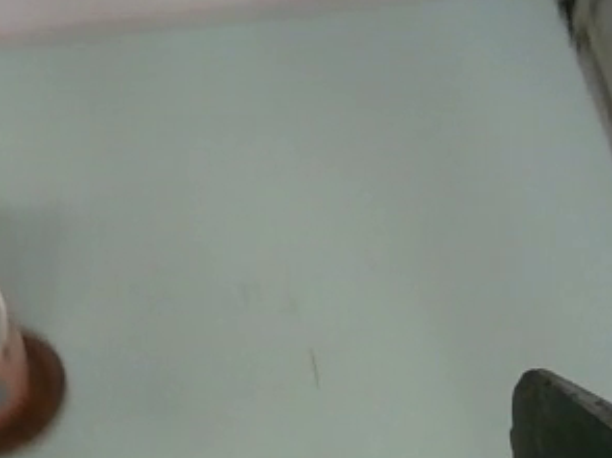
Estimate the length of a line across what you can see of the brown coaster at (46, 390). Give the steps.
Real size: about 7.3 cm
Edge pixels: (12, 451), (51, 346)
Size in the image = sqrt((51 - 12)^2 + (451 - 346)^2) = 112 px
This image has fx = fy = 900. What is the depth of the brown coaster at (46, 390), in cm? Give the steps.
Depth = focal length * real size / size in the image = 900 * 7.3 / 112 = 58.7 cm
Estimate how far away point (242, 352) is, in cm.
60.2
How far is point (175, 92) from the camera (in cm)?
70.7
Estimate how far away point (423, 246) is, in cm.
63.7
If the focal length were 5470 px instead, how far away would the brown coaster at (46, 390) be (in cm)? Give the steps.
Depth = focal length * real size / size in the image = 5470 * 7.3 / 112 = 356.5 cm
